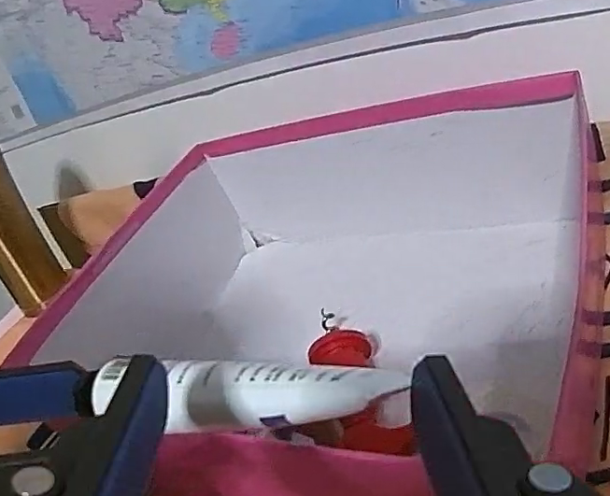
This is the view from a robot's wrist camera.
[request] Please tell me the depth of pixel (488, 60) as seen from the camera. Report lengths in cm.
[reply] 36 centimetres.
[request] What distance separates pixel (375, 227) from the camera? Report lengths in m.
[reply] 0.42 metres.
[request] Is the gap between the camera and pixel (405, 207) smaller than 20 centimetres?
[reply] No.
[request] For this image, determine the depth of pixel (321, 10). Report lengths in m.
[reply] 0.40 metres.
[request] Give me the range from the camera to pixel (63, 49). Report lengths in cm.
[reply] 56 centimetres.
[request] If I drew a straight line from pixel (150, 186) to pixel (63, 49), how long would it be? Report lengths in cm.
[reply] 18 centimetres.
